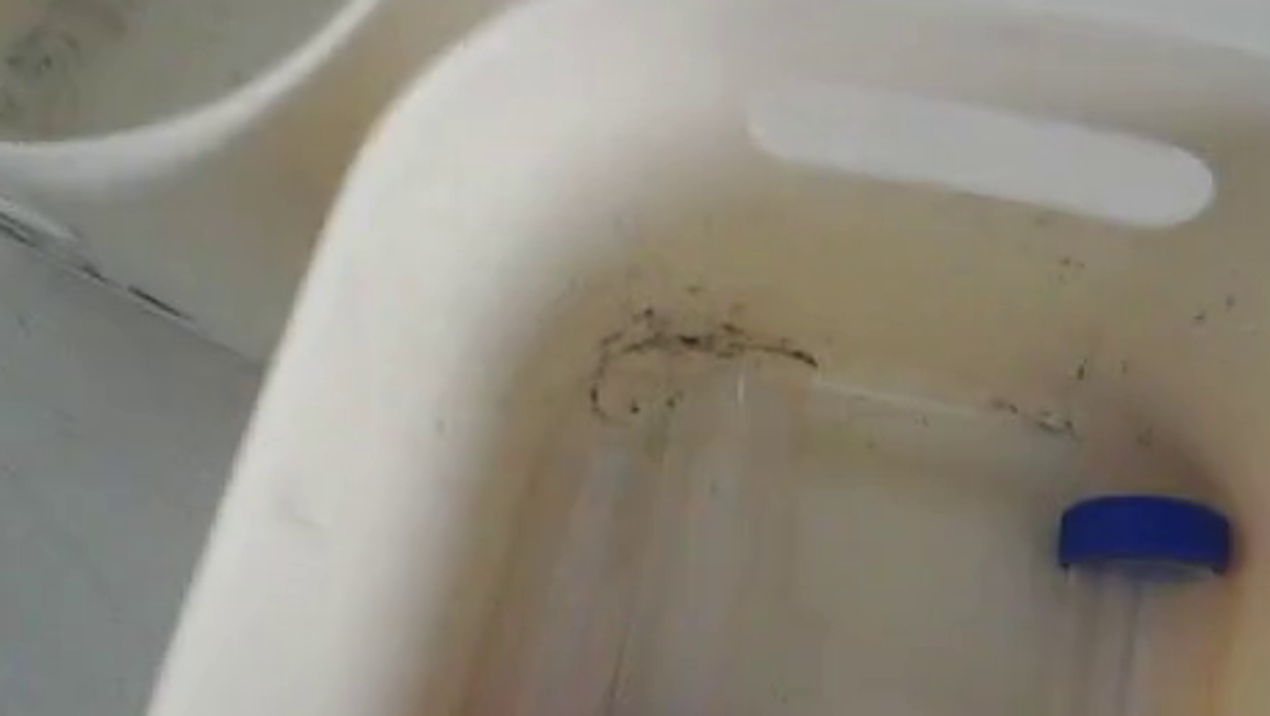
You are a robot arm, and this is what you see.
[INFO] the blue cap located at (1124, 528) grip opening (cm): 1.5
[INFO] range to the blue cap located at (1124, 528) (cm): 30.0
